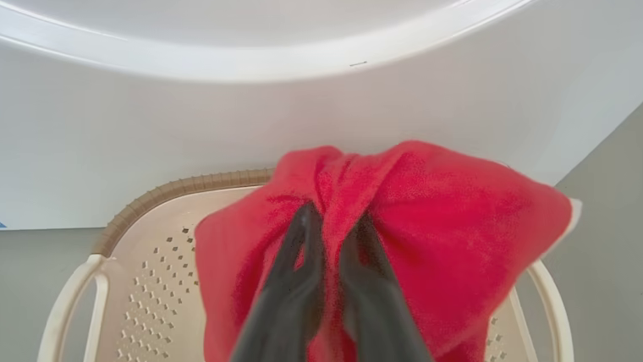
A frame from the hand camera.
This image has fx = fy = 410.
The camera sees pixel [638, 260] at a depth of 46.3 cm.
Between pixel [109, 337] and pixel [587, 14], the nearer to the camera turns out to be pixel [587, 14].
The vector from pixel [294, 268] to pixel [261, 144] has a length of 23.6 cm.
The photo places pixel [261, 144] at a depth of 31.1 cm.
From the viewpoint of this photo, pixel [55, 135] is 28.8 cm away.
